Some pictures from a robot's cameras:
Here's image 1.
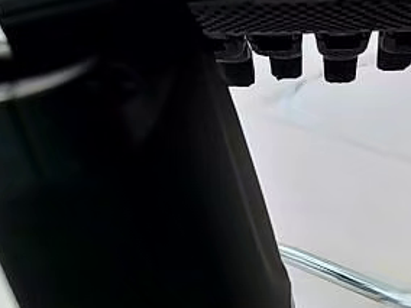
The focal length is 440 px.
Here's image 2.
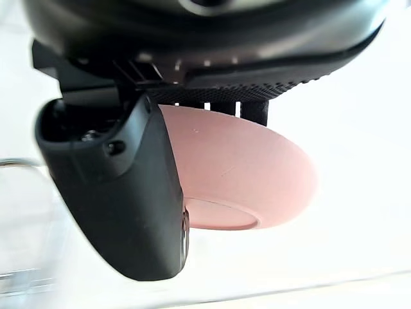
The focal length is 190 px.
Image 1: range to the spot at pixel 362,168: 48 cm
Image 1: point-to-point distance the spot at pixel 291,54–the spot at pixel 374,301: 46 cm
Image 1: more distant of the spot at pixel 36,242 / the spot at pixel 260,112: The spot at pixel 260,112
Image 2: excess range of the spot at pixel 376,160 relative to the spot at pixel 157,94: 46 cm
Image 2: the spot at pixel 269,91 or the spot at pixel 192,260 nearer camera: The spot at pixel 269,91
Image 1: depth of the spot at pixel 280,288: 7 cm
